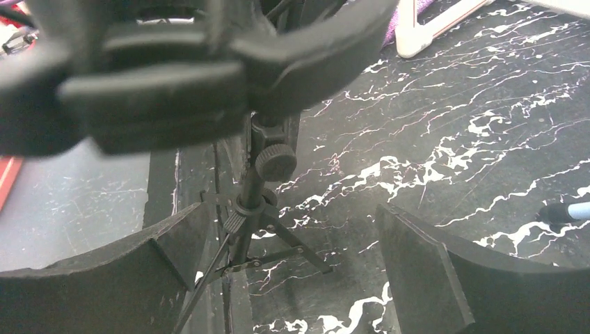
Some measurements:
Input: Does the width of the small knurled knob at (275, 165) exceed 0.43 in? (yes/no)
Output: yes
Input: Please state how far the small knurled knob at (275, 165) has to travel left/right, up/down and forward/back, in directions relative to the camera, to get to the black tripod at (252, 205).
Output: left 0.8 in, down 1.1 in and forward 1.9 in
